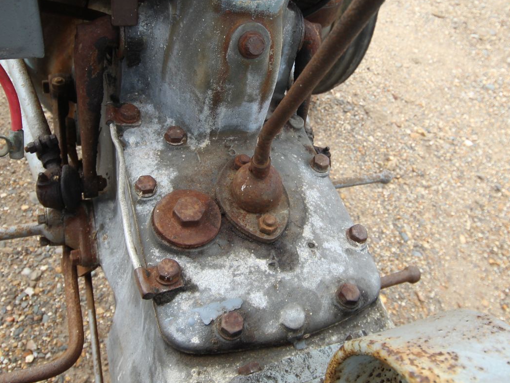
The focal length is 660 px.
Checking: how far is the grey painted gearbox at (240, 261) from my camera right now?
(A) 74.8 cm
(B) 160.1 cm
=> (A)
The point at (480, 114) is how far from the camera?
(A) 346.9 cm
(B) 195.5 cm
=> (B)
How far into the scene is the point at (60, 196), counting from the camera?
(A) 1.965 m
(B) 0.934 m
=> (B)
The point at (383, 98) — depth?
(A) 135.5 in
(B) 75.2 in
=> (B)
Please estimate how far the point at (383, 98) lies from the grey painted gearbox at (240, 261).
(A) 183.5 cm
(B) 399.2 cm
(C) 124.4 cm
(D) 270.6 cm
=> (C)
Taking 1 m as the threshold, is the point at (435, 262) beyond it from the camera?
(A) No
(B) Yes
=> (B)
